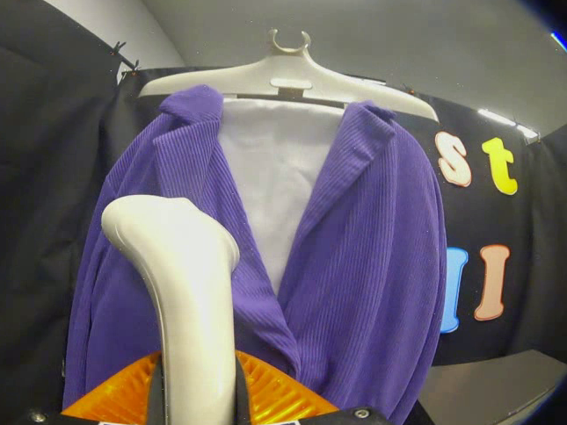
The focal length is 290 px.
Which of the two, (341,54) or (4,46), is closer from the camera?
(4,46)

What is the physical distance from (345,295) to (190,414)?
0.542 ft

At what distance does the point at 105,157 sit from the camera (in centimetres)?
81.9

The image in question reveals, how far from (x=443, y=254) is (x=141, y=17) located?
107.75 inches

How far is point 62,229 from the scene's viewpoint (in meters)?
0.668

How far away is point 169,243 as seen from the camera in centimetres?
12.1

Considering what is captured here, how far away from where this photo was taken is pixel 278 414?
0.242 feet

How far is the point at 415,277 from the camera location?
0.762 feet

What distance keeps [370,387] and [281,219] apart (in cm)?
19.3

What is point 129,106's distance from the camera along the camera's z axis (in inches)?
35.21

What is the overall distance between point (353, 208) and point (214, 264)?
148 millimetres

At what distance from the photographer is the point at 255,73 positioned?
0.323 metres

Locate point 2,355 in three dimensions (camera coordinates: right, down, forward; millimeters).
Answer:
(-674, 427, 370)

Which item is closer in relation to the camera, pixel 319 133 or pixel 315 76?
pixel 319 133

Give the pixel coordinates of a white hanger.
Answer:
(287, 75)

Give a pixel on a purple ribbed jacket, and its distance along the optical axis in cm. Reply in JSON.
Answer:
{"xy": [374, 252], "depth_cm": 22.9}

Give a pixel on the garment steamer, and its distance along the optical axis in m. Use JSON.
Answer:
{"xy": [180, 296], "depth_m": 0.110}

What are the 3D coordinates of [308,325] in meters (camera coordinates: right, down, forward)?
(0.025, 0.100, 0.212)

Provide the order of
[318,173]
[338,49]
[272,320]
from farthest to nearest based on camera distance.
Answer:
[338,49], [318,173], [272,320]

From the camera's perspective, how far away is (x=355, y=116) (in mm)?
262
